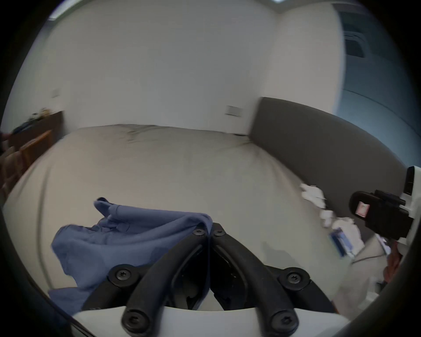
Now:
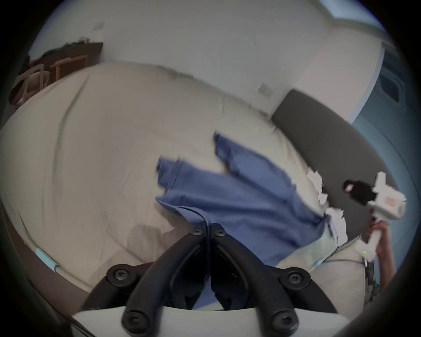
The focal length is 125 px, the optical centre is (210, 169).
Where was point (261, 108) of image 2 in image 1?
[235, 131]
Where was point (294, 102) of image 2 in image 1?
[269, 111]
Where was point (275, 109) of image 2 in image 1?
[251, 126]
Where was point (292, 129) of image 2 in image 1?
[275, 144]
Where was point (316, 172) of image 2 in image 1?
[313, 185]
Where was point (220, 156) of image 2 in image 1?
hidden
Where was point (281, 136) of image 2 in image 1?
[265, 161]
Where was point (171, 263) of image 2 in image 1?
on the gripper
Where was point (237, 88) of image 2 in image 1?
[204, 121]
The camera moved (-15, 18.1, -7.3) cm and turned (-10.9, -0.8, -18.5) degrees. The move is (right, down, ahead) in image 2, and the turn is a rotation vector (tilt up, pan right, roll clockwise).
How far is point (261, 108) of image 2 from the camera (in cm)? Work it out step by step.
Same point in image 1: (235, 131)
Lens distortion: too large to triangulate
Estimated depth ≈ 132.1 cm
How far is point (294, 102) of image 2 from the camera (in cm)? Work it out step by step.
Same point in image 1: (269, 111)
Lens distortion: too large to triangulate
Estimated depth ≈ 101.2 cm
